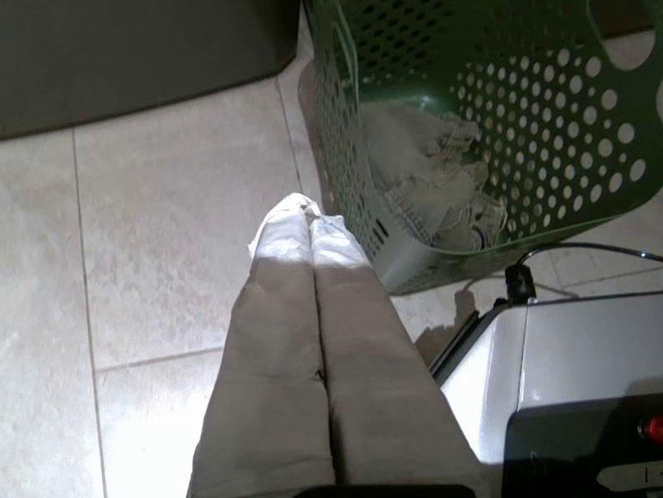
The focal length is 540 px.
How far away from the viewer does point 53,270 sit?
719 millimetres

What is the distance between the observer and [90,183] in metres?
0.77

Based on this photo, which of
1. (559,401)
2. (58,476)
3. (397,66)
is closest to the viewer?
(559,401)

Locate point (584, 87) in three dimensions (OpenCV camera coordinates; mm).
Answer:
(263, -170, 605)

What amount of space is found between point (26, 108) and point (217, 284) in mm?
367

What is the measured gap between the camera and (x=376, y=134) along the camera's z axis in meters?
0.71

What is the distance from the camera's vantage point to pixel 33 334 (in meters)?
0.69

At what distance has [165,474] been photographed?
65.7 cm

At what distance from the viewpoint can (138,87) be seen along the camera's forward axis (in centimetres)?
74.8

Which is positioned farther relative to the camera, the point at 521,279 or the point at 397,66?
the point at 397,66

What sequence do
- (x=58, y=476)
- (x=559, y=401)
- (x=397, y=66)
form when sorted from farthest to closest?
1. (x=397, y=66)
2. (x=58, y=476)
3. (x=559, y=401)

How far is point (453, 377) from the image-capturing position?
0.50 metres

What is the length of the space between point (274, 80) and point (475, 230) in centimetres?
38.8

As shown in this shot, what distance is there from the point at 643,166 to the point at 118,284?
63.2 centimetres

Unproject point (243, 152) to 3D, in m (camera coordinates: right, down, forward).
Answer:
(-0.137, -0.149, 0.809)

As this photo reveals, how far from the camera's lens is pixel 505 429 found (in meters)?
0.49

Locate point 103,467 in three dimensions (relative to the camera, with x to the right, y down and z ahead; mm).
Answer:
(-292, 280, 649)

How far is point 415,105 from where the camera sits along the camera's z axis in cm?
85.6

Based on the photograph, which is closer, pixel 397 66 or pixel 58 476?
pixel 58 476

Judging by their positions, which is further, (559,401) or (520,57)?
(520,57)

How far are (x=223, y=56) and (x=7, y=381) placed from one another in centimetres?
54.1

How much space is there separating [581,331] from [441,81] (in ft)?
1.52

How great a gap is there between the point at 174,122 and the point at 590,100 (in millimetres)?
557
